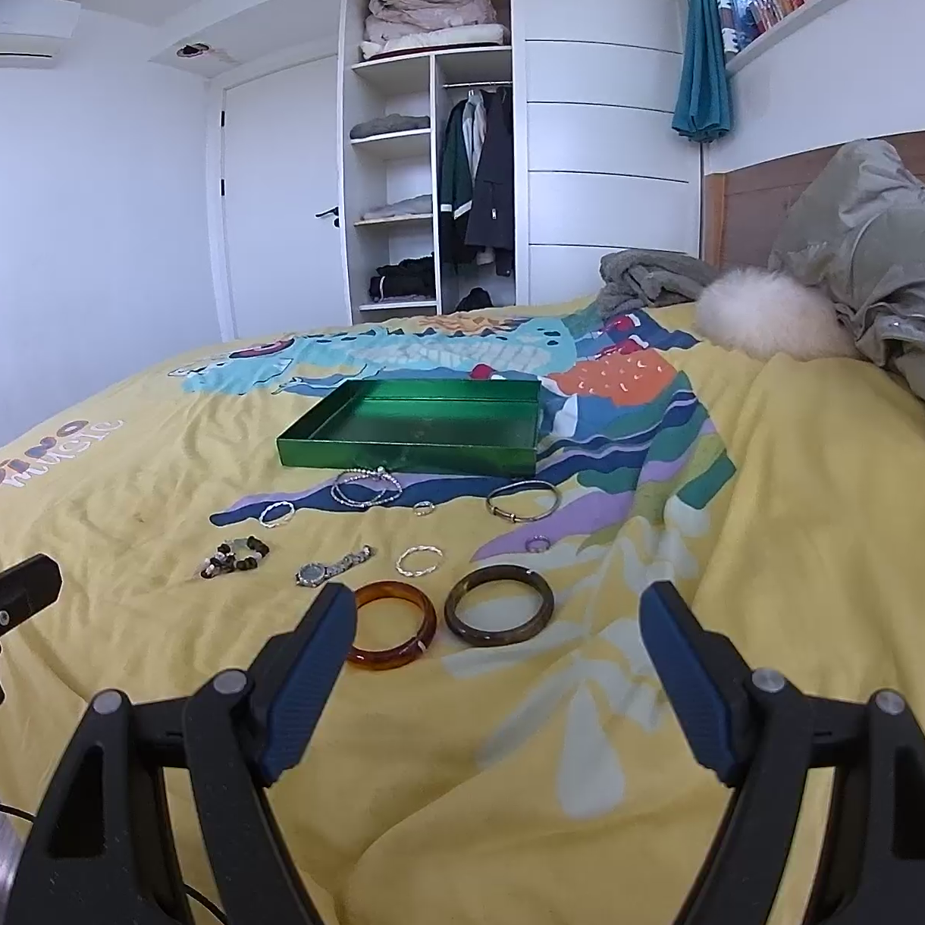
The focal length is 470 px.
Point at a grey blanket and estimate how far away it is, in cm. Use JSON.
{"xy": [638, 277], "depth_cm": 95.4}
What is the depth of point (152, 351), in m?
1.918
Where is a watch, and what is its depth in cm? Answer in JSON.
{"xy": [305, 578], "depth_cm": 35.1}
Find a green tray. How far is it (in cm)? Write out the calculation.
Pixel: (427, 424)
Edges: (290, 426), (538, 428)
Apparent size = √((538 - 290)² + (428 - 426)²) = 248 px
True size ≈ 31.6 cm
Distance from the camera = focal length × true size / apparent size = 470 × 31.6 / 248 = 59.9 cm
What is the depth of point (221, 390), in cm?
77.9
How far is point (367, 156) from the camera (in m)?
1.740
